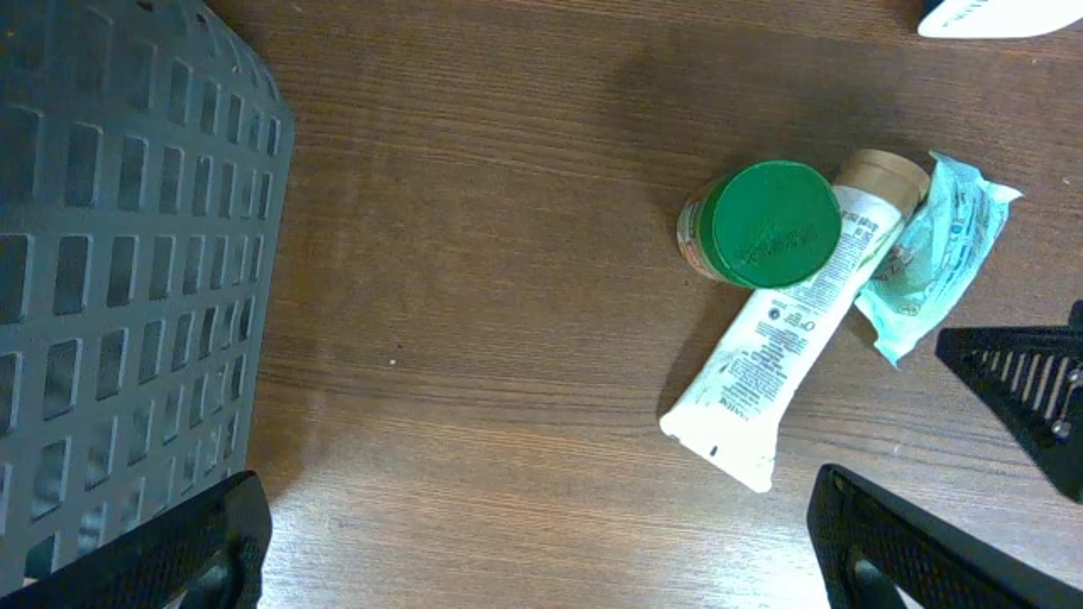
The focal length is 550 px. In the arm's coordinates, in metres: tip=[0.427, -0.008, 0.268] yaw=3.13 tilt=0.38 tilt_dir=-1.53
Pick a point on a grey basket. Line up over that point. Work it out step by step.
Grey basket: at (148, 120)
Spot straight below the gripper: (552, 325)
Offset right in the image ≈ -0.150 m
Offset up in the image ≈ 0.094 m
Image right, in the arm's axes = (cos(yaw), sin(yaw)) = (cos(3.13), sin(3.13)) = (-1.000, 0.012)
Image up, in the arm's axes = (-sin(yaw), cos(yaw)) = (-0.012, -1.000)
Move = offset right × image right + offset up × image up = -0.150 × (-1.000, 0.012) + 0.094 × (-0.012, -1.000) = (0.149, -0.096) m
New position = tip + move = (0.427, -0.008) + (0.149, -0.096) = (0.576, -0.104) m
Length of the move = √(0.149² + (-0.096)²) = 0.177 m
Already lined up (within 0.02 m)? 0.177 ≥ 0.02, so no
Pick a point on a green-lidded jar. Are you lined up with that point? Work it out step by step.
Green-lidded jar: at (762, 220)
Spot straight below the gripper: (552, 325)
Offset right in the image ≈ 0.106 m
Offset up in the image ≈ 0.064 m
Image right, in the arm's axes = (cos(yaw), sin(yaw)) = (cos(3.13), sin(3.13)) = (-1.000, 0.012)
Image up, in the arm's axes = (-sin(yaw), cos(yaw)) = (-0.012, -1.000)
Move = offset right × image right + offset up × image up = 0.106 × (-1.000, 0.012) + 0.064 × (-0.012, -1.000) = (-0.107, -0.063) m
New position = tip + move = (0.427, -0.008) + (-0.107, -0.063) = (0.320, -0.071) m
Length of the move = √((-0.107)² + (-0.063)²) = 0.124 m
Lined up (within 0.02 m)? 0.124 ≥ 0.02, so no
